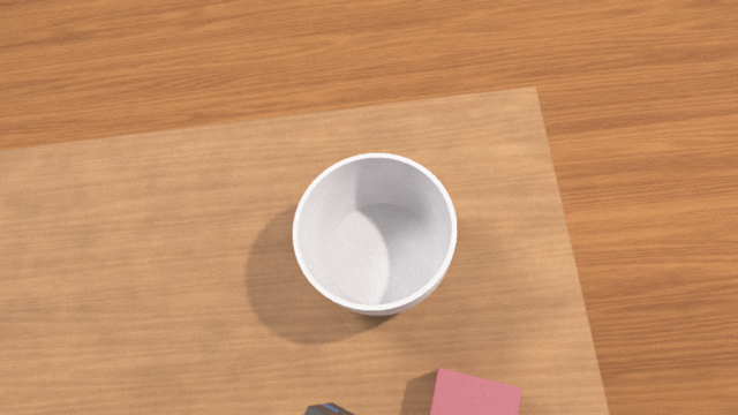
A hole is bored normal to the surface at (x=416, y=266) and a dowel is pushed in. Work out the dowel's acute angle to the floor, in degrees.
90

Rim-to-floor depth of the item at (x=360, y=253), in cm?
10.2

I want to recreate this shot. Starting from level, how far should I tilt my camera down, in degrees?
69

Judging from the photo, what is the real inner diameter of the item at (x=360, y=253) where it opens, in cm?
16.0

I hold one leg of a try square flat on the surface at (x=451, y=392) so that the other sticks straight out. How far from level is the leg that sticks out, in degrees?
90

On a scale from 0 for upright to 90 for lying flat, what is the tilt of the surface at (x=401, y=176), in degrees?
4

